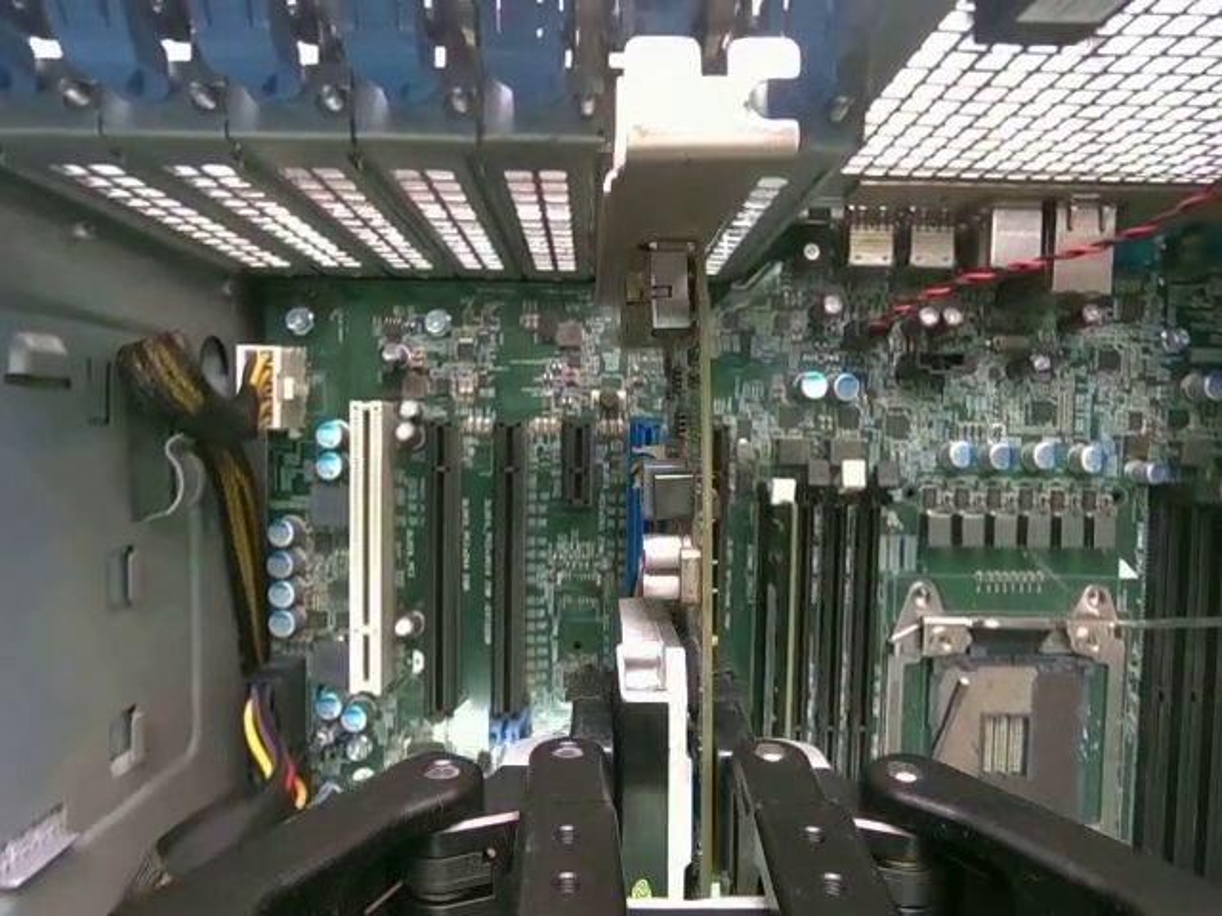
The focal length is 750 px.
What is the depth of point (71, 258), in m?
0.16
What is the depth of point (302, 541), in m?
0.23
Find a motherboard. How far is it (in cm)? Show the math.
Location: (930, 478)
Edge pixels: (270, 490), (1145, 538)
Span in pixels = sqrt((1145 - 270)^2 + (538 - 490)^2) = 876 px
Physical span ≈ 28.0 cm
Distance = focal length * physical span / span in pixels = 750 * 28.0 / 876 = 24.0 cm
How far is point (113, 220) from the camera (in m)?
0.17
